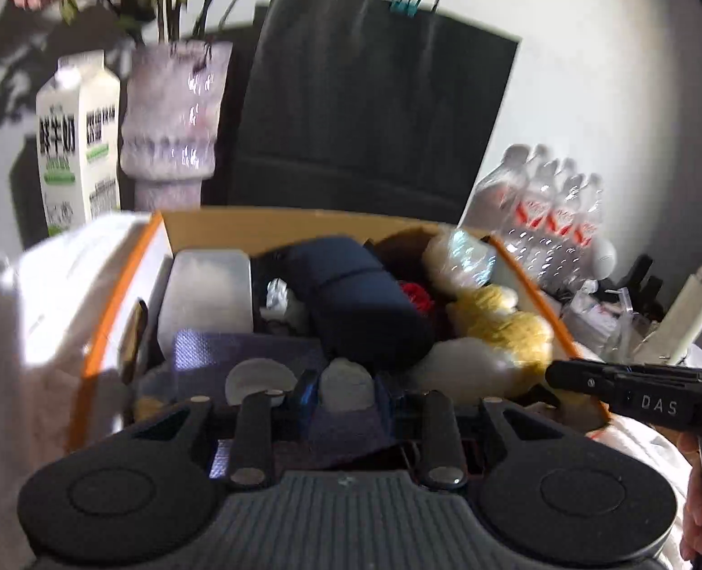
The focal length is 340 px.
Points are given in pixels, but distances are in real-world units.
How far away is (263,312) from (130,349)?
98 millimetres

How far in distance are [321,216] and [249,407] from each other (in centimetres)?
21.6

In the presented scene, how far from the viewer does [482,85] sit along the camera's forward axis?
274mm

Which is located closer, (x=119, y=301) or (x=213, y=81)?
(x=119, y=301)

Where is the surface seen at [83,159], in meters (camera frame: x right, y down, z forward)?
(-0.256, -0.123, 0.232)

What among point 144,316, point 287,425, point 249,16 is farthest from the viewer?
point 249,16

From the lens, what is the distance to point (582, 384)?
0.15 meters

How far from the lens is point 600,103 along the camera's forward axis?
363mm

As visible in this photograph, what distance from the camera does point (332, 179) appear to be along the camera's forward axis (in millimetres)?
332

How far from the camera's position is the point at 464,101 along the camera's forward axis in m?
0.29

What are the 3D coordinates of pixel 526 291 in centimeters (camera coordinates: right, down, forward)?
(15.7, 0.5, 27.4)

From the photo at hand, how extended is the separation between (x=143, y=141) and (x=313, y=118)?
173 mm

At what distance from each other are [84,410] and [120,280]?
91mm

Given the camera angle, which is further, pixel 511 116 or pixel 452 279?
pixel 511 116

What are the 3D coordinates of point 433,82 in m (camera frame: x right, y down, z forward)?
(0.080, -0.199, 0.281)

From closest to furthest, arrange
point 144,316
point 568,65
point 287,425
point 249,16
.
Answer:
point 287,425 → point 144,316 → point 249,16 → point 568,65

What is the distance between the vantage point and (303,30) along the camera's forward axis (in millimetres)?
248

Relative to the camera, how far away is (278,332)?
228mm

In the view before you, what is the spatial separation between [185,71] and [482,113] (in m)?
0.29

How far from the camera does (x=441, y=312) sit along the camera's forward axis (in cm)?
27.3

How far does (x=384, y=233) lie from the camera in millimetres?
305

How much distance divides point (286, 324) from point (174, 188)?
0.696 feet

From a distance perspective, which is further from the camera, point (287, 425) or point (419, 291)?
point (419, 291)
